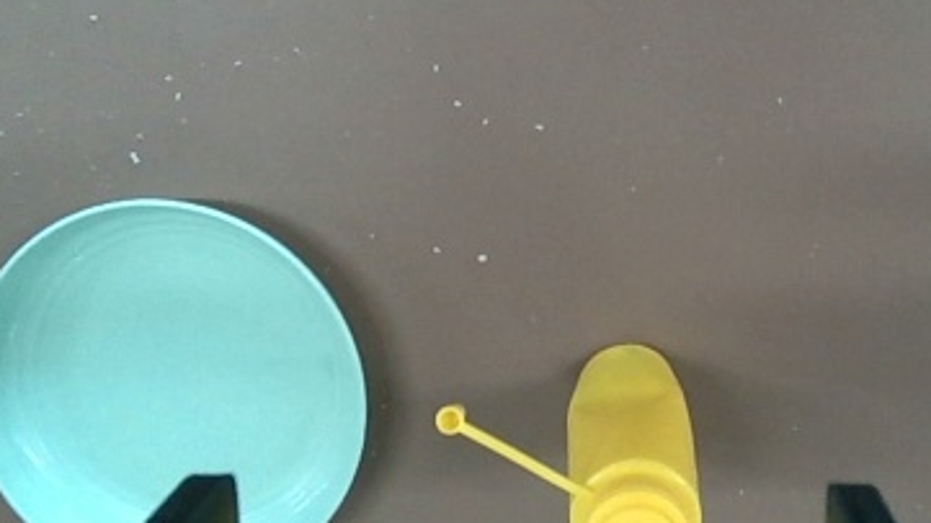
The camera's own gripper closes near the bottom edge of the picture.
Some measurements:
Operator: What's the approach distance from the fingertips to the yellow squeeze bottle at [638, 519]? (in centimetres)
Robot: 17.2
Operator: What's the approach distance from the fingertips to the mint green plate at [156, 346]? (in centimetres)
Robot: 33.2
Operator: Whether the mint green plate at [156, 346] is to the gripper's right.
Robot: no
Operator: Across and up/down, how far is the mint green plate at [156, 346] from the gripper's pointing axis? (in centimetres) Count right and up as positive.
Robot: -21.4, -8.4
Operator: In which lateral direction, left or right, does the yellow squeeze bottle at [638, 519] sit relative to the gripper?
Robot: right
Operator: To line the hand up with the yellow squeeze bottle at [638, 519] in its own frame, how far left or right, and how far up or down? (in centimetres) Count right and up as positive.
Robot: 2.3, -9.3
